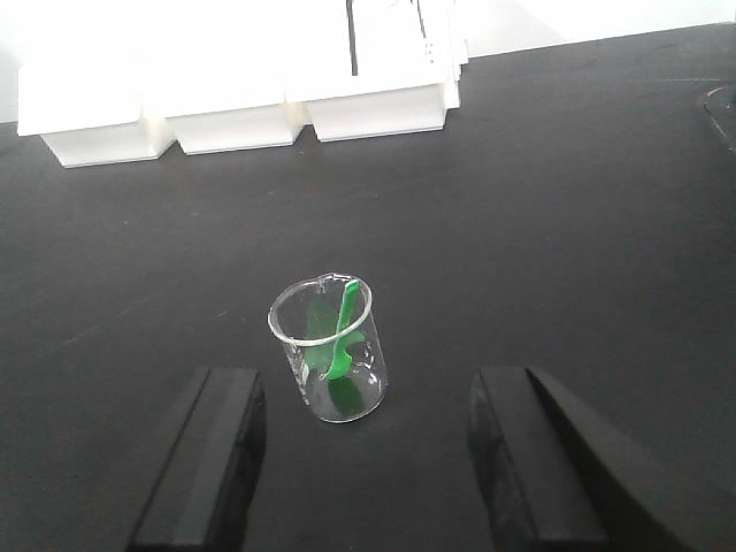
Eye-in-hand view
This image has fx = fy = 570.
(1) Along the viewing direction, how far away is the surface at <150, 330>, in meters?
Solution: 0.384
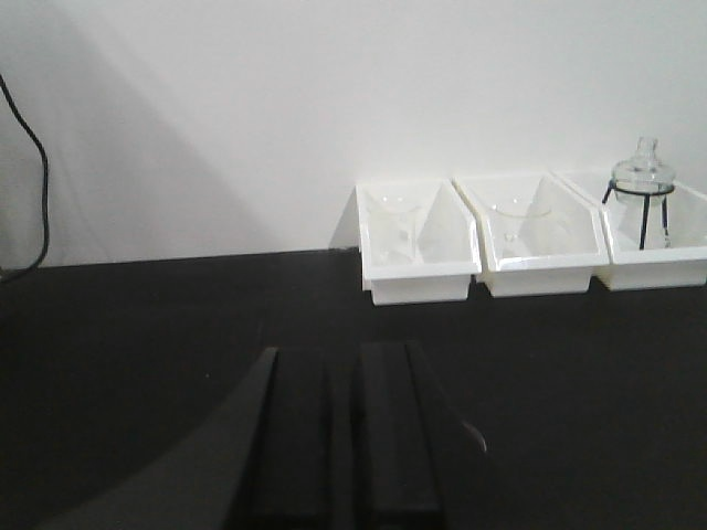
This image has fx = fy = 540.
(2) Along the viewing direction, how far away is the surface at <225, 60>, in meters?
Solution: 0.799
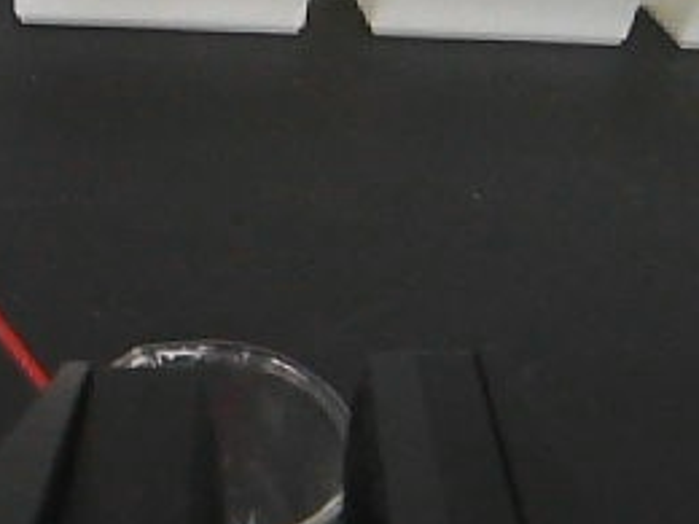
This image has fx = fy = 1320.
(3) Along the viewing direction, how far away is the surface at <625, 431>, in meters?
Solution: 0.406
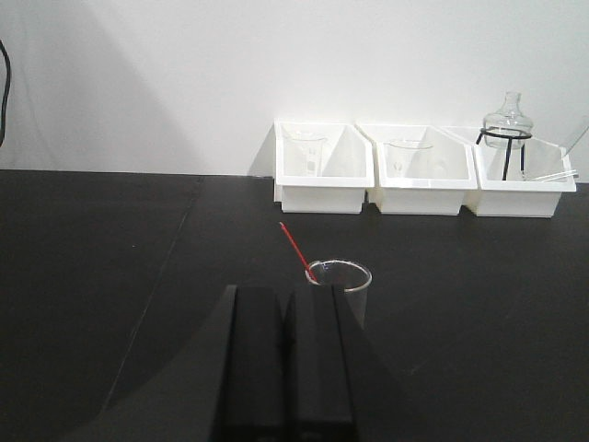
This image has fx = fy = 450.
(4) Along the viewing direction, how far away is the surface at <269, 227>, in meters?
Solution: 0.657
